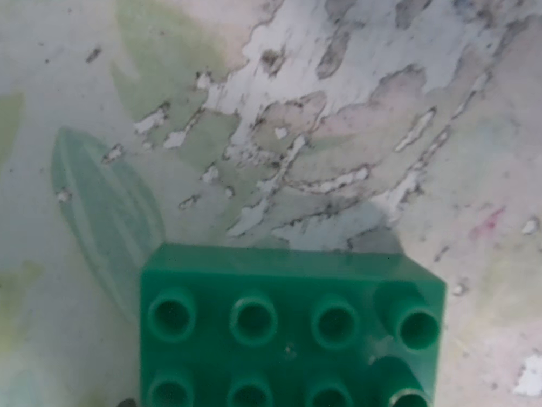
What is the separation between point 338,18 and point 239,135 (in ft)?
0.11

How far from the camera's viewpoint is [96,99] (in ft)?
0.27

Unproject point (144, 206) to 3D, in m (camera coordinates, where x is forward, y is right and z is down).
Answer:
(0.087, -0.032, 0.001)

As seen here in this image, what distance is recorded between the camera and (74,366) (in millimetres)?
92

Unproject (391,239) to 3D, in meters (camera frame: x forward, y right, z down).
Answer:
(0.093, 0.029, 0.009)

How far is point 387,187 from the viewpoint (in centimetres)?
9.1

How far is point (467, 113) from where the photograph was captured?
3.55 inches

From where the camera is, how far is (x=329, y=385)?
0.07 metres

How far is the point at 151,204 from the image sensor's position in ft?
0.28

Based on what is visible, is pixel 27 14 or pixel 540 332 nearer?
pixel 27 14

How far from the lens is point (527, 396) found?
0.341ft

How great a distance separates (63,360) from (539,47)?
136 millimetres

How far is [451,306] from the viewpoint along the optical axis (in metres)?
0.10

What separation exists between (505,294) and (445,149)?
1.52 inches

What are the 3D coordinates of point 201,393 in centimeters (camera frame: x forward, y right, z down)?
(7.6, -1.5, 3.7)

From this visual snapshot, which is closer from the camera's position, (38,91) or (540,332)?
(38,91)

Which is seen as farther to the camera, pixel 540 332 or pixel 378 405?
pixel 540 332

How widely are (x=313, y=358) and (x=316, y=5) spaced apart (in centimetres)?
7.2

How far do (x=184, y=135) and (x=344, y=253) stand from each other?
48mm

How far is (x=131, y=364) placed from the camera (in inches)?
3.66

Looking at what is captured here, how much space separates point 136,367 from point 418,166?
0.281 ft
